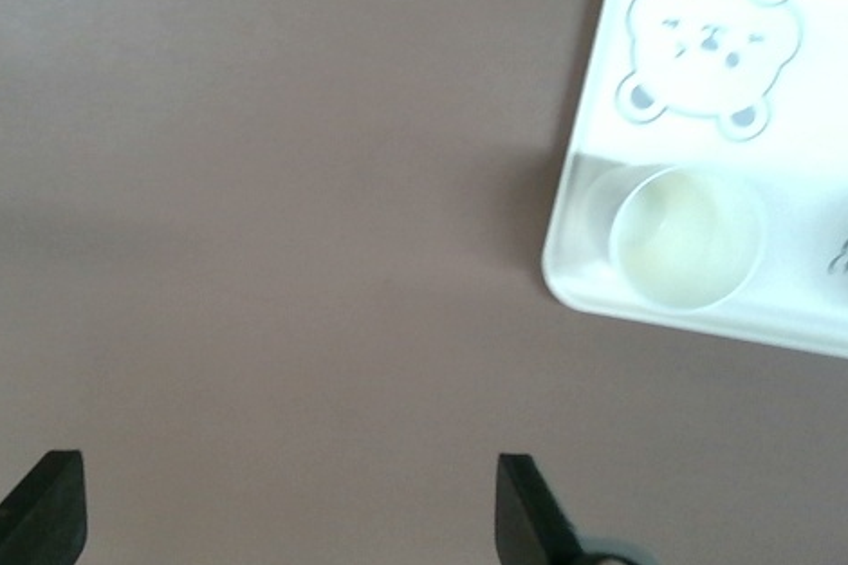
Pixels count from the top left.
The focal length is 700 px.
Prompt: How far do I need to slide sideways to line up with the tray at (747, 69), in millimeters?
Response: right 253mm

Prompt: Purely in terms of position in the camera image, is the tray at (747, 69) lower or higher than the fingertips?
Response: higher

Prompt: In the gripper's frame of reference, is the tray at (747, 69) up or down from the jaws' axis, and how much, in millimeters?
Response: up 133mm

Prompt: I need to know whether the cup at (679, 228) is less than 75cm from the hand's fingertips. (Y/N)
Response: Y

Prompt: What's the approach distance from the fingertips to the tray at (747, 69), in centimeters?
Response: approx. 25.7cm

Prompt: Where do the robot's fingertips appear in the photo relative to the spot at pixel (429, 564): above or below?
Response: above

